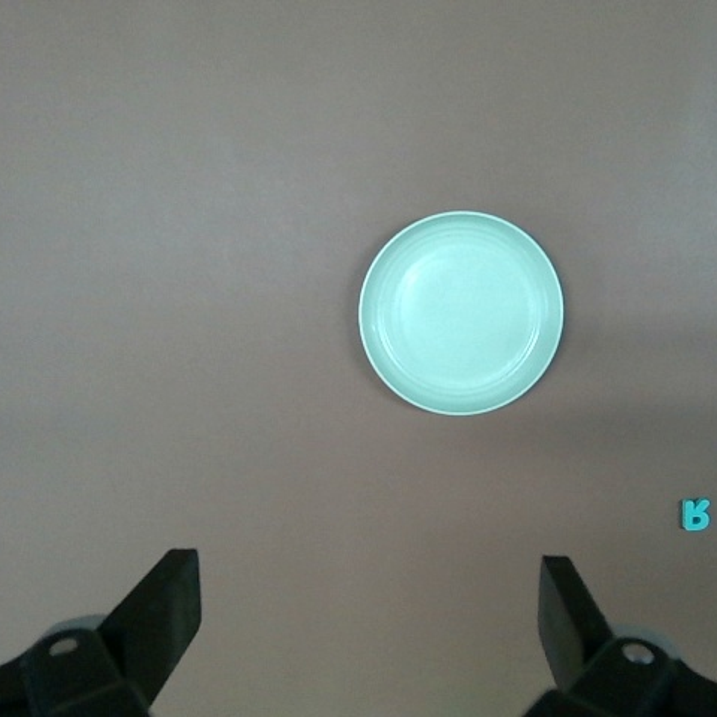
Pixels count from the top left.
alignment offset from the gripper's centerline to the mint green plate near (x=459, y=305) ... right 63 mm, then up 85 mm
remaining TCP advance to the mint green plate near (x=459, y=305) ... 433 mm
